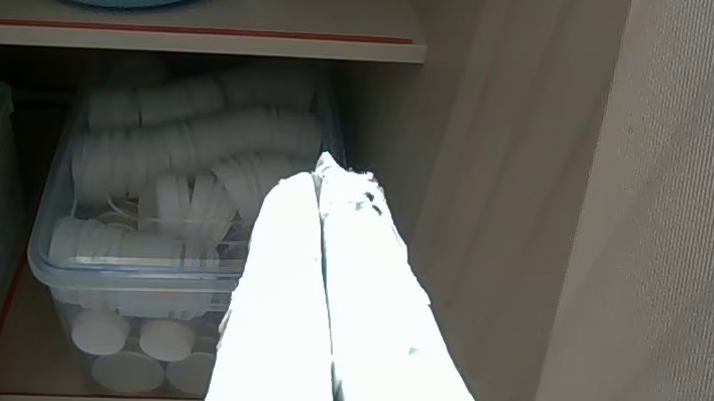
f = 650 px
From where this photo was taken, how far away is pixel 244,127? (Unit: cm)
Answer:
Around 73.0 centimetres.
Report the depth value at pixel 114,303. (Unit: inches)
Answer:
Maybe 22.7 inches.
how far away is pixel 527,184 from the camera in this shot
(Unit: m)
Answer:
0.339 metres or so.
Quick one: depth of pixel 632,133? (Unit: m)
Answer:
Somewhere near 0.264 metres.
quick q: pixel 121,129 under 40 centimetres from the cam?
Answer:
no
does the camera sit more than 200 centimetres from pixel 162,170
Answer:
no
